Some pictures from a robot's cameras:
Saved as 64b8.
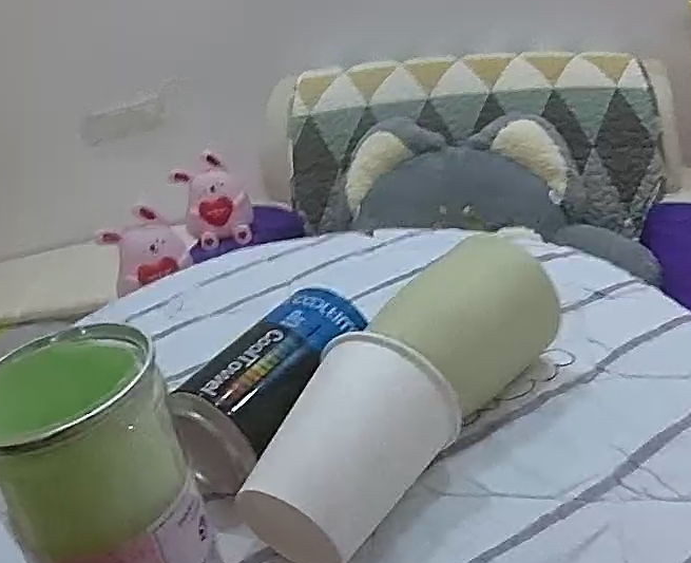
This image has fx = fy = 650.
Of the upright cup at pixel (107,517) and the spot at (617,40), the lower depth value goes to the upright cup at pixel (107,517).
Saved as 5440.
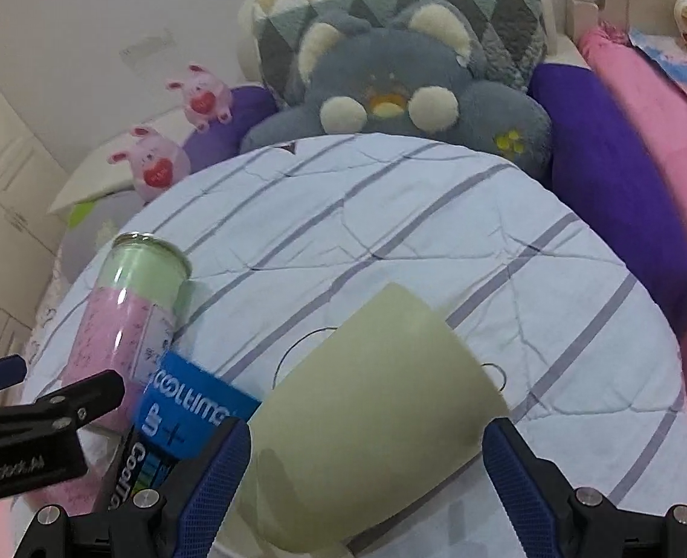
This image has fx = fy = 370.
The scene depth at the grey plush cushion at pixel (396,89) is 65.9 cm.
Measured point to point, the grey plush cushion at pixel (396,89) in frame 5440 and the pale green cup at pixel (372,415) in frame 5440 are 69.1 cm apart.
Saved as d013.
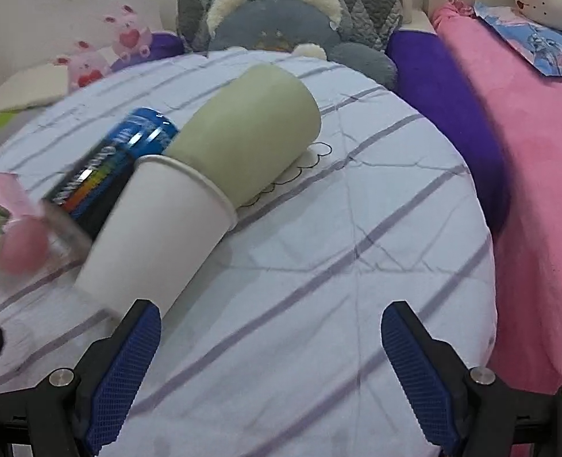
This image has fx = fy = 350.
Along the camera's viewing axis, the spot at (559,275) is 37.0 cm out.
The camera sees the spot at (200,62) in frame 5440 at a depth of 105.6 cm.
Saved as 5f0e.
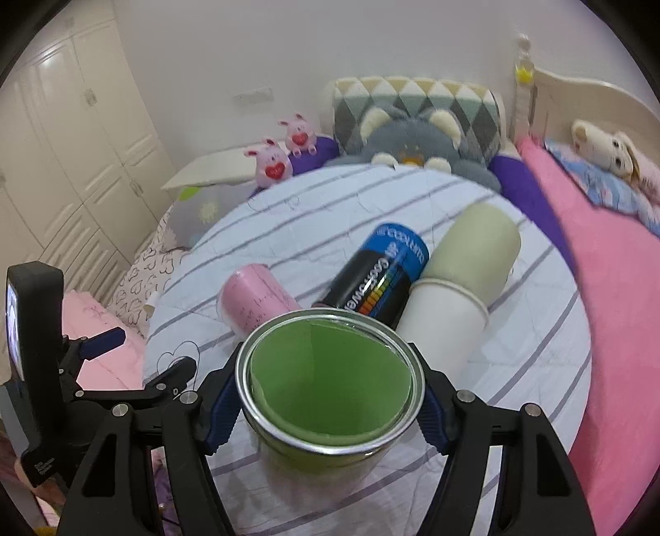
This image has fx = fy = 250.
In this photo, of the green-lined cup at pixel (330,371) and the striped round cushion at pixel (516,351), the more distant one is the striped round cushion.
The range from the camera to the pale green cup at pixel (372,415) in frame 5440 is 11.7 cm.
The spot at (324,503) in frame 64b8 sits 23.6 cm from the camera.
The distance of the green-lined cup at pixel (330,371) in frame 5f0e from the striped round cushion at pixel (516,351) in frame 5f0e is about 19.5 cm.
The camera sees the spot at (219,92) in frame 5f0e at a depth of 107.7 cm.
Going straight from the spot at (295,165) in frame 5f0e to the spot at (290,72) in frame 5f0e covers 66.9 cm.
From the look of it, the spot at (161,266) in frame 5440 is 23.2 cm from the camera.
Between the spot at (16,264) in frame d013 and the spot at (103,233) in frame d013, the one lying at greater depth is the spot at (16,264) in frame d013.
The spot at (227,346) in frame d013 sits 19.1 cm from the camera.
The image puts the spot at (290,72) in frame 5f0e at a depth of 92.1 cm.
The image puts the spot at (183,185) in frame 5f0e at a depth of 122.7 cm.
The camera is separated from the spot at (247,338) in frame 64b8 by 33.4 cm.
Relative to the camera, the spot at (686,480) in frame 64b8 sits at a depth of 26.5 cm.
